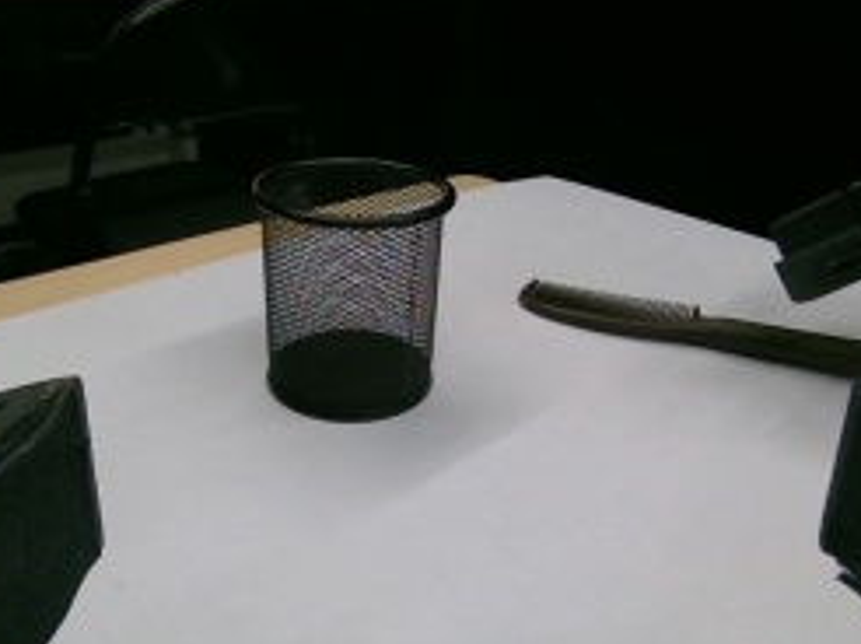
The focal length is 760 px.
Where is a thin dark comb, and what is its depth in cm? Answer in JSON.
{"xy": [652, 320], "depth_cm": 44.0}
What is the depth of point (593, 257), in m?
0.552
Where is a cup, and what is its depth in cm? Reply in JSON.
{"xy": [348, 260], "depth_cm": 31.2}
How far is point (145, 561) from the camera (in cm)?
27.3
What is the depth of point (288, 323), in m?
0.338
